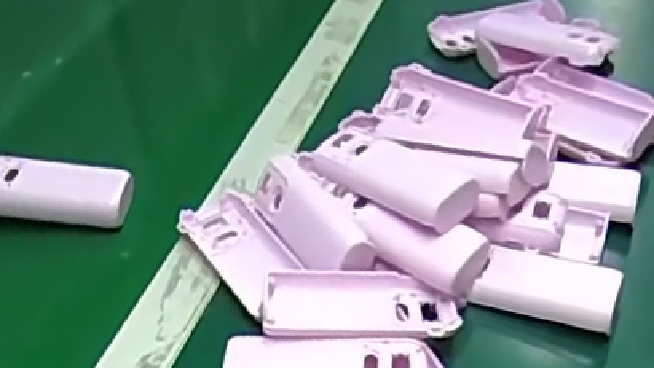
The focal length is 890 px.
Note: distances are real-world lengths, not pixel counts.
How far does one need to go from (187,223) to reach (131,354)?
101 mm

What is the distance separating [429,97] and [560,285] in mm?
170

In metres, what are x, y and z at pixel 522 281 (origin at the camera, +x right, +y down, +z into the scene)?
(0.111, 0.055, 0.506)

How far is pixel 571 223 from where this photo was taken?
1.789ft

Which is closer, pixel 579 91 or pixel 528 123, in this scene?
pixel 528 123

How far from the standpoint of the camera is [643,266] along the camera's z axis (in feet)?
1.761

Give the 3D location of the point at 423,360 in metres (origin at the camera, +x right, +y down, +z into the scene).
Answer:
(0.050, 0.091, 0.457)

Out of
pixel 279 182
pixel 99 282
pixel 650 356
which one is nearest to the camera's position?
pixel 650 356

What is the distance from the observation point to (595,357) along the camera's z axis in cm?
48.7

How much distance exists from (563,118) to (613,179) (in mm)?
69

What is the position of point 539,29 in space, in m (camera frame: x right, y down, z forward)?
(0.162, -0.118, 0.682)

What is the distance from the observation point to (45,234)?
0.596 metres

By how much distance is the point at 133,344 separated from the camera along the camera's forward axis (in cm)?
50.0

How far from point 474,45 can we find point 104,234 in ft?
1.052

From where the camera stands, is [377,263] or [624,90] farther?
[624,90]

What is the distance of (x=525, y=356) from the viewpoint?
489 millimetres

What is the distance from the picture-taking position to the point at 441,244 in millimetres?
493

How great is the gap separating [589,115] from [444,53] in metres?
0.147

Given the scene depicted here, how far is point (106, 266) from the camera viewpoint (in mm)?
612

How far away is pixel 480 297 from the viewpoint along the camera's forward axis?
50.7 cm

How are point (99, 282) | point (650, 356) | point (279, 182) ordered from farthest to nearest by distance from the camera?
1. point (99, 282)
2. point (279, 182)
3. point (650, 356)

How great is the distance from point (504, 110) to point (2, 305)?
1.190 feet

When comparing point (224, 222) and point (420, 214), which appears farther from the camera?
point (224, 222)
